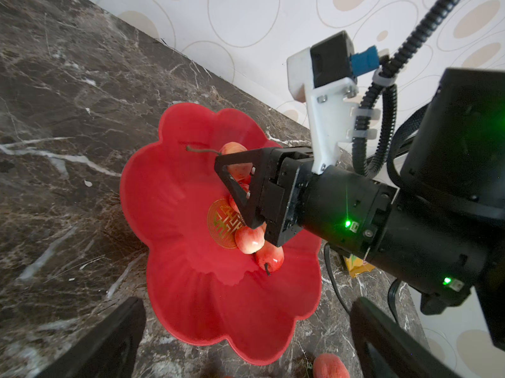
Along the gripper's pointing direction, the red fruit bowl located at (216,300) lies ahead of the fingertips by 0.07 m.
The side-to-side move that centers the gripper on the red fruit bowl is 0.03 m left.
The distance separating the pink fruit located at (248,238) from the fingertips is 0.15 m.
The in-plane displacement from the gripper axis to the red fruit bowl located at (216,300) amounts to 0.03 m left and 0.09 m down.
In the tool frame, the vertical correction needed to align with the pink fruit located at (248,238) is 0.07 m down.
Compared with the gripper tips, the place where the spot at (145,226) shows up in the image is higher.
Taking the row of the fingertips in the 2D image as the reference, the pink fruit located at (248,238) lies above it.
